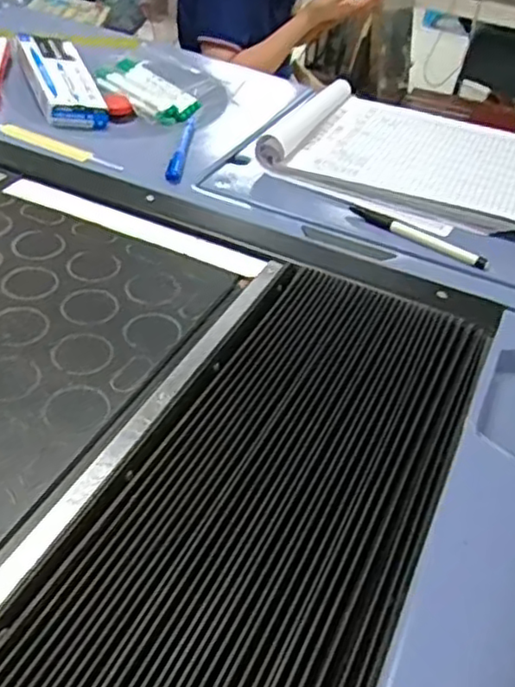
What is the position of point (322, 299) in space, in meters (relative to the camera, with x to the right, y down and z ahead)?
(0.051, -0.034, 0.509)

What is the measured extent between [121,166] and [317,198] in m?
0.197

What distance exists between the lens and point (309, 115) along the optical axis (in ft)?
2.384

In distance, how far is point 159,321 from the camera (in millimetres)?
478

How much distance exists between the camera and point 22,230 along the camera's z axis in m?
0.550

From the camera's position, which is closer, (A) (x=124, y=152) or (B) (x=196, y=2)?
(A) (x=124, y=152)

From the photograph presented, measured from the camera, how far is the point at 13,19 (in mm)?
1116

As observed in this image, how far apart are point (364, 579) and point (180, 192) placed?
418 mm

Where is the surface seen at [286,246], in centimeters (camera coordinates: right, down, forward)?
(2.6, -8.5, 57.6)

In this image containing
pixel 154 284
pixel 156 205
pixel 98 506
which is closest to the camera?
pixel 98 506

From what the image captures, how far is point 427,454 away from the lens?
406 mm

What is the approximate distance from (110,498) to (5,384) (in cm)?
11.6

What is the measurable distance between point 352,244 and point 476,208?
5.41 inches

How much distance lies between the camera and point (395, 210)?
0.622 meters

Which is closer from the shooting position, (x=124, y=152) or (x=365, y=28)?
(x=124, y=152)

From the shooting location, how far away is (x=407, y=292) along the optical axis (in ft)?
1.764

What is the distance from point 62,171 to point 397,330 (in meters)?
0.375

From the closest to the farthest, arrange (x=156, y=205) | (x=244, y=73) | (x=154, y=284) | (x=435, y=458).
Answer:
(x=435, y=458) → (x=154, y=284) → (x=156, y=205) → (x=244, y=73)

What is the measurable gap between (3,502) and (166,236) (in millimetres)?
286

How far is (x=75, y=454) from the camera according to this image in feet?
1.239

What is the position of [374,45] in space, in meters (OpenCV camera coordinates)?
(0.381, -0.965, 2.168)

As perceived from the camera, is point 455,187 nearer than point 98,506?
No

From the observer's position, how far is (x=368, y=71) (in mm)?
2168
